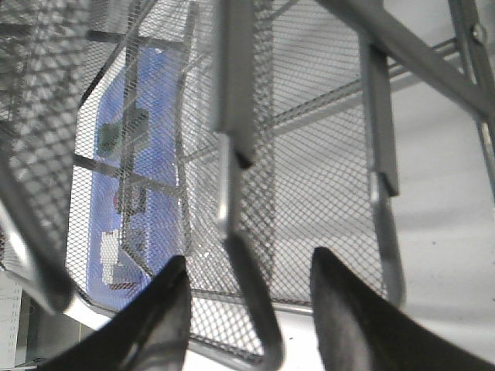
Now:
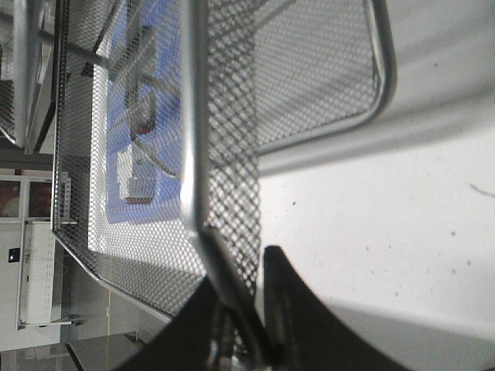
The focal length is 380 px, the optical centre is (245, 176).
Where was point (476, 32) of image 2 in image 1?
[473, 225]
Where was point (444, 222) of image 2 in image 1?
out of view
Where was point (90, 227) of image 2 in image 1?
hidden
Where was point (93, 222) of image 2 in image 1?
hidden
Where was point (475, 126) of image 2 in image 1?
[473, 316]
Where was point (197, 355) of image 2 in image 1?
on the gripper
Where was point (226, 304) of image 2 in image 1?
on the gripper
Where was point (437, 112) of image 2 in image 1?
[436, 289]
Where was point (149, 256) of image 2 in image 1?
out of view
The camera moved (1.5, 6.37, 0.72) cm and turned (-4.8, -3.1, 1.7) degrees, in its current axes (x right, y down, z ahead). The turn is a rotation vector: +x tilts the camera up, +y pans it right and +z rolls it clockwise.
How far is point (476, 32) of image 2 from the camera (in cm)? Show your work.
Match in image 1: (473, 225)
Lens distortion: small
Corrected for the turn = (473, 225) rotated by (4.8, 3.1, -1.7) degrees = (501, 187)
Disparity in y = 187 - 32 = 155 px
Pixels from centre = 187 - 176 = 11 px
Depth = (focal length × move down - pixels from centre × move ahead) / disparity = (380 × 6.37 - 11 × 0.72) / 155 = (2420.6 - 7.92) / 155 = 2412.68 / 155 = 15.6 cm
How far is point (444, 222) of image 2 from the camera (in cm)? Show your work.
Match in image 1: out of view, so can't triangulate
Estimated depth ≈ 16.6 cm
